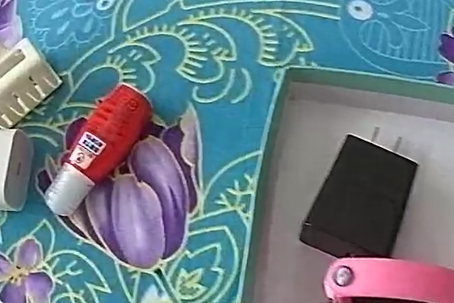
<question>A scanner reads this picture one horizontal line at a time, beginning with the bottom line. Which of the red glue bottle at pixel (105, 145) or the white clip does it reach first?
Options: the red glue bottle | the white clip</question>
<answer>the red glue bottle</answer>
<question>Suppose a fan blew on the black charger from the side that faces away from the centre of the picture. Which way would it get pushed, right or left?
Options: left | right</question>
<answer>left</answer>
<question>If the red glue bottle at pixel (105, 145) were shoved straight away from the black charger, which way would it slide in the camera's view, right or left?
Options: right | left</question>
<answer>left</answer>
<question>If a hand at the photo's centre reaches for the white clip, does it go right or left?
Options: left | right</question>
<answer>left</answer>
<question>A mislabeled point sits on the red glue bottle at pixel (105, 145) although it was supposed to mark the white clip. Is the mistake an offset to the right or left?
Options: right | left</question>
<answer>right</answer>
